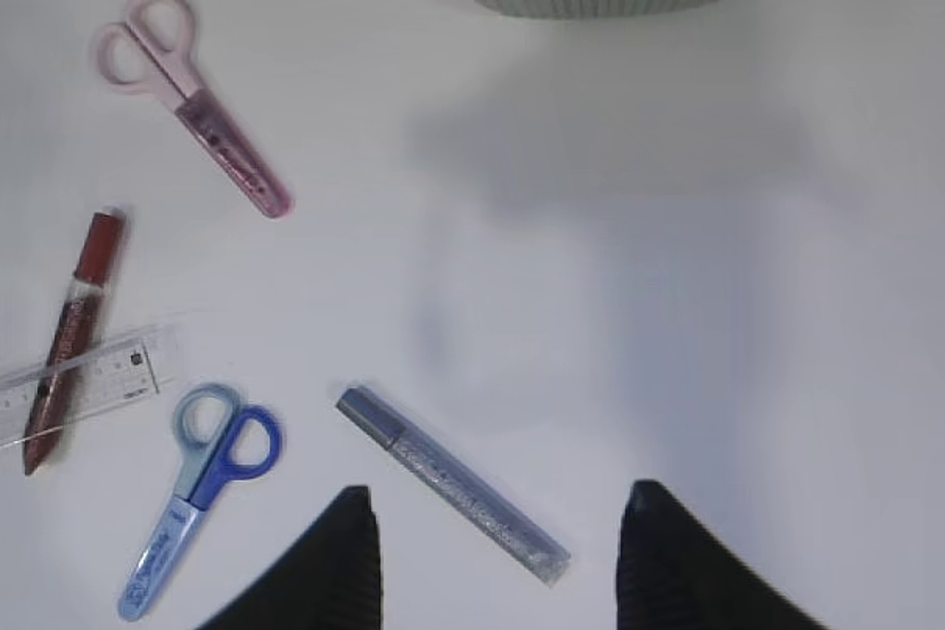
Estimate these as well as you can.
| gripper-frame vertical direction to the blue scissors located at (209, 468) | down |
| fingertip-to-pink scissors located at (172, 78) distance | 0.33 m |
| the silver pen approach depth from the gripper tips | 0.20 m |
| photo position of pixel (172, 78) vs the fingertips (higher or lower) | higher |
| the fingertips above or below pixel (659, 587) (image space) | above |
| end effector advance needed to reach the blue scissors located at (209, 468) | 0.21 m |
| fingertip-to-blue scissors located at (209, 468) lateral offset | left by 0.13 m |
